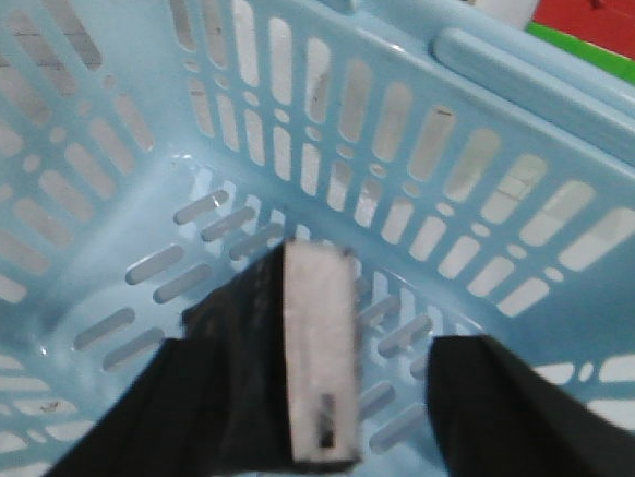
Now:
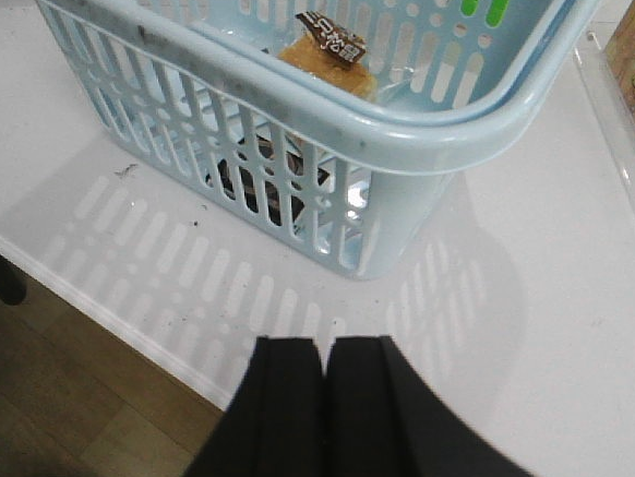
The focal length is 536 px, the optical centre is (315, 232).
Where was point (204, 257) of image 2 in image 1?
out of view
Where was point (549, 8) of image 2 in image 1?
out of view
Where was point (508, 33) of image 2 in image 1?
[595, 287]
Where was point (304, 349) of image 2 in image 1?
on the gripper
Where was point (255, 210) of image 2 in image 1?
out of view
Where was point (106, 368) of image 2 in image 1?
hidden
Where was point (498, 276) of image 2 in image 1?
out of view
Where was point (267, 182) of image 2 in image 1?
out of view
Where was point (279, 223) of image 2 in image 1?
out of view
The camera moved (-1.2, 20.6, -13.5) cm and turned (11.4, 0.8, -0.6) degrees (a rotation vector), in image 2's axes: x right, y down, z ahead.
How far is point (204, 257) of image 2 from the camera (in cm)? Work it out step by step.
Same point in image 1: out of view, so can't triangulate
Estimated depth ≈ 38.2 cm
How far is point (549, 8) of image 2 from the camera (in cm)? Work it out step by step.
Same point in image 1: out of view, so can't triangulate
Estimated depth ≈ 24.9 cm
